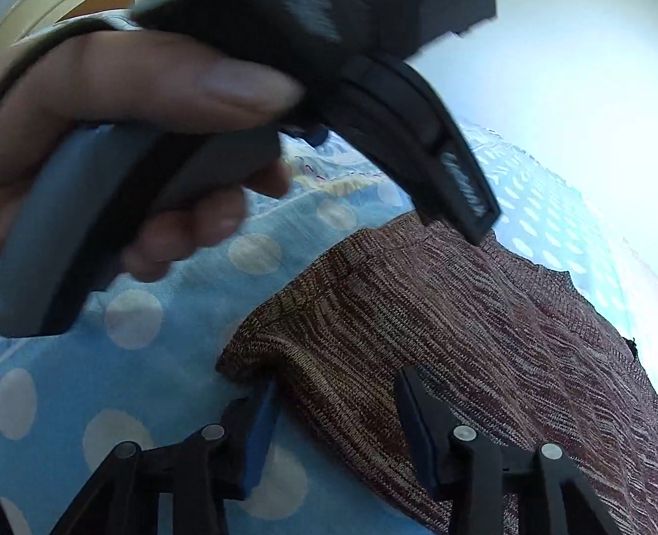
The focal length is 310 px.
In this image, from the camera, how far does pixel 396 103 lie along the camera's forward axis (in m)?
0.06

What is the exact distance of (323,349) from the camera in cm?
11.7

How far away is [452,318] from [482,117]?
209.8 centimetres

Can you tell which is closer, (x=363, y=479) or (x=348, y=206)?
(x=363, y=479)

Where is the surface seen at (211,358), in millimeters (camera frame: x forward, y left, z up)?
(111, 47, -35)

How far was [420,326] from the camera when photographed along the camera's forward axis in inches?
5.26

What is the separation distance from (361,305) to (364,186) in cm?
12.2

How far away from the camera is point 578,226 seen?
0.42m

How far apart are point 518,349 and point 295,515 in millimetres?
138

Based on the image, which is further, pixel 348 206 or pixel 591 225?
pixel 591 225

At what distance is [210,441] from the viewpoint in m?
0.07

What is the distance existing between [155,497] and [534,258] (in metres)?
0.32

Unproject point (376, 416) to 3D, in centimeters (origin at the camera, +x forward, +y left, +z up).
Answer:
(10.0, -1.7, -5.4)

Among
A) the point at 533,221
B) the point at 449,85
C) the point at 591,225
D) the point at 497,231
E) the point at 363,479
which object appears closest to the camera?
the point at 363,479

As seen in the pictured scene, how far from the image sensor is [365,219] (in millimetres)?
193

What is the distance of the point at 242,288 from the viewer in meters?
0.13

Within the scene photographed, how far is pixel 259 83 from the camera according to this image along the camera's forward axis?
0.05m

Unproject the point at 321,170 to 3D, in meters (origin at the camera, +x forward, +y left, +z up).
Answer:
(0.225, 0.006, 0.074)

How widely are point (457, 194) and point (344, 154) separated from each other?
0.20 meters

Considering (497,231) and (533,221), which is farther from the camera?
(533,221)

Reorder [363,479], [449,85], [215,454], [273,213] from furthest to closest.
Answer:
[449,85]
[273,213]
[363,479]
[215,454]

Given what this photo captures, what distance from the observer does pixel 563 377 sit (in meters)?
0.13

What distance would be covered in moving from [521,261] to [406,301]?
0.464 ft
